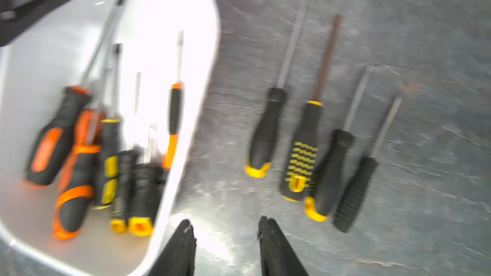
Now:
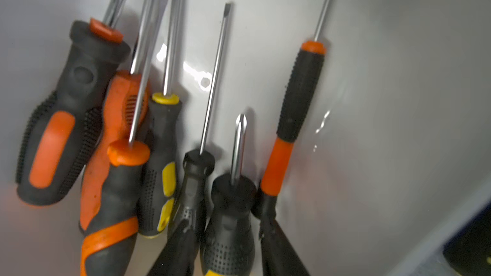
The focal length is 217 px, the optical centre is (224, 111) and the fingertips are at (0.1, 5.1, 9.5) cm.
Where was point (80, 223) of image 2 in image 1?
[59, 191]
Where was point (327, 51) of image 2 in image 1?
[182, 87]
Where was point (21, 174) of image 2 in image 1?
[29, 166]
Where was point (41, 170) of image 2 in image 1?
[39, 160]
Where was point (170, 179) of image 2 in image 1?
[112, 167]
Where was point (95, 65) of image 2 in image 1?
[75, 104]
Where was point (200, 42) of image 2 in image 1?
[126, 91]
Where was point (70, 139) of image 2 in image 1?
[58, 143]
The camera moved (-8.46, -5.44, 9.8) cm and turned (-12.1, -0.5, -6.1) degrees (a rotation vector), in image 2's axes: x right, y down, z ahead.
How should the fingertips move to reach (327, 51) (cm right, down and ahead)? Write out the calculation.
Match in image 1: (182, 87)
Lens distortion: small
With the camera's turn undone = (182, 87) rotated by (12.1, 0.5, 6.1) degrees = (187, 34)
Parallax in x = 187 − 327 = -140 px
Pixels from centre = 187 − 224 = -37 px
Depth = (focal length × move right − pixels from centre × move ahead) ÷ parallax = (217 × (-8.46) − (-37) × 9.8) ÷ (-140) = (-1835.82 − (-362.6)) ÷ (-140) = -1473.22 ÷ (-140) = 10.5 cm
Right of the camera ≈ 5.0 cm
Down from the camera ≈ -2.7 cm
From the fingertips = (right, down, depth) − fingertips = (5.0, -2.7, 10.5) − (0.1, 5.1, 9.5) = (4.9, -7.8, 1.0) cm
Between the fingers? no
